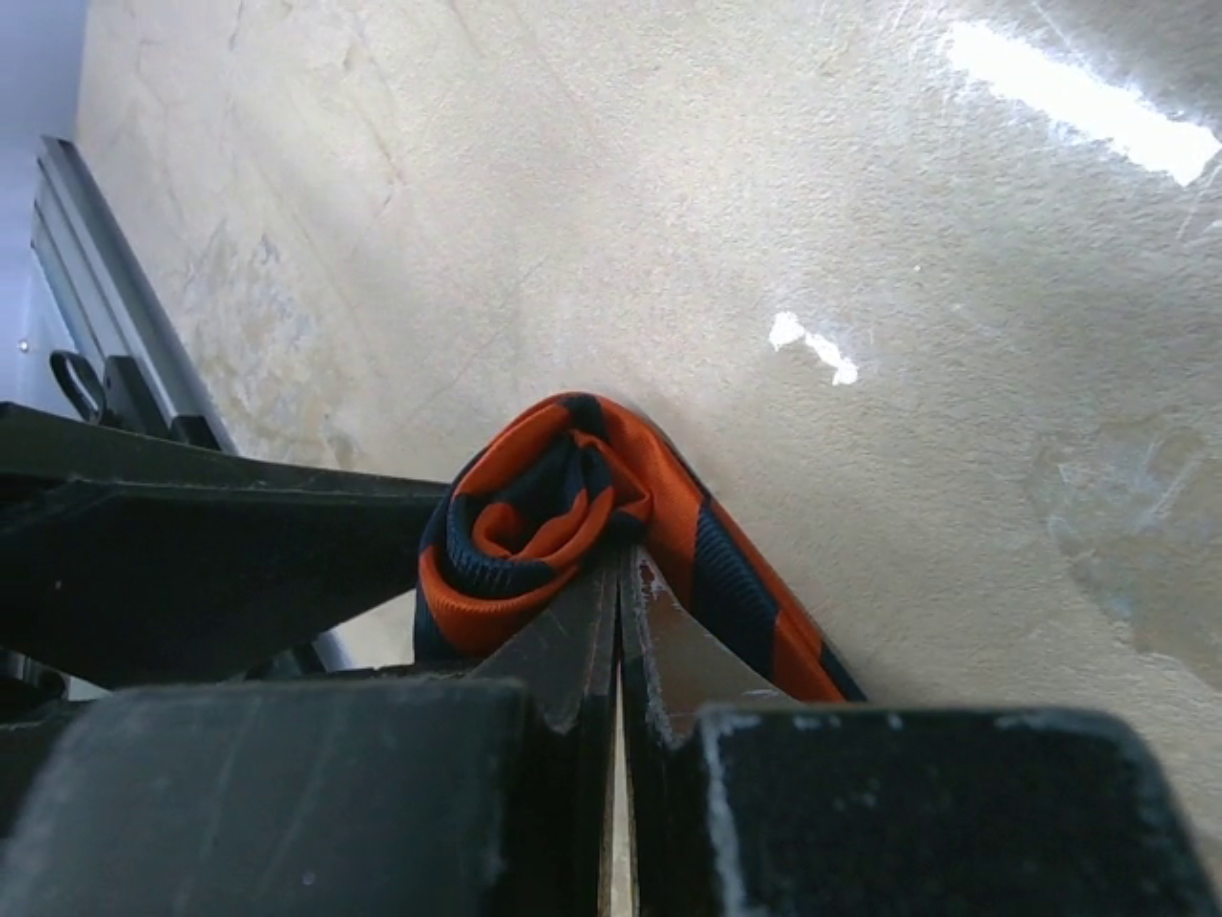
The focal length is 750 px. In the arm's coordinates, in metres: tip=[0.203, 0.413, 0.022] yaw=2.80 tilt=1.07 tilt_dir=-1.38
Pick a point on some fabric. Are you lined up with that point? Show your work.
Fabric: pixel (579, 476)
Where the gripper would land if it went straight down: (619, 560)
Error right in the image ≈ 0.002 m
Error up in the image ≈ 0.018 m
Image right, in the arm's axes = (cos(yaw), sin(yaw)) = (cos(2.80), sin(2.80)) = (-0.942, 0.335)
Image up, in the arm's axes = (-sin(yaw), cos(yaw)) = (-0.335, -0.942)
Move = error right · image right + error up · image up = 0.002 · (-0.942, 0.335) + 0.018 · (-0.335, -0.942) = (-0.008, -0.016) m
New position = tip + move = (0.203, 0.413) + (-0.008, -0.016) = (0.195, 0.397) m
Length of the move = √((-0.008)² + (-0.016)²) = 0.018 m
Lined up (within 0.02 m)? 0.018 < 0.02, so yes
